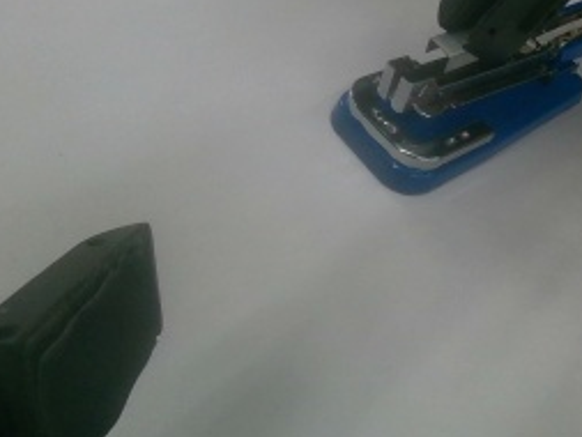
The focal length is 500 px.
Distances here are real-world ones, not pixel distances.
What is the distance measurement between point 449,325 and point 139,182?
124 mm

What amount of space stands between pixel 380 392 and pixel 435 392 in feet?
0.059

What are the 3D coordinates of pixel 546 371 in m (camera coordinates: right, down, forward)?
(0.086, 0.052, 0.163)

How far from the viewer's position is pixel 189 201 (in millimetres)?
189

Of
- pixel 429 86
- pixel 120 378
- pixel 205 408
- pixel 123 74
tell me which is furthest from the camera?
pixel 123 74

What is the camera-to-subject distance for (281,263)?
0.177 metres

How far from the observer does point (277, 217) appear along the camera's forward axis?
0.618 feet

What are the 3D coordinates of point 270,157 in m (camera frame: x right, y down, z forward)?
(-0.008, -0.025, 0.206)

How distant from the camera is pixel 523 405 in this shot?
155mm

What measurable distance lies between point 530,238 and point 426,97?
71 mm

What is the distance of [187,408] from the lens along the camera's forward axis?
0.482ft

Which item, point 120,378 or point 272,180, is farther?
point 272,180

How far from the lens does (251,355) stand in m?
0.158

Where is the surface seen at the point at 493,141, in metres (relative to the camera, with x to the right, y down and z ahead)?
(0.088, -0.034, 0.211)

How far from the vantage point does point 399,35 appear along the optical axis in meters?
0.266

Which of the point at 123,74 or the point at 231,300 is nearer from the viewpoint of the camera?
the point at 231,300

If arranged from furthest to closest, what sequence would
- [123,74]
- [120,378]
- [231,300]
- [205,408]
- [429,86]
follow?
[123,74] → [429,86] → [231,300] → [205,408] → [120,378]

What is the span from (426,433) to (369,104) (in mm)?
126

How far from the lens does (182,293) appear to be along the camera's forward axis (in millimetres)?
167

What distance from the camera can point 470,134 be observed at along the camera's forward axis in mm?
203

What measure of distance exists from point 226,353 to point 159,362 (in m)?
0.020

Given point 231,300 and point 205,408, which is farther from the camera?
point 231,300

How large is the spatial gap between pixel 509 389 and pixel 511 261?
0.051 metres
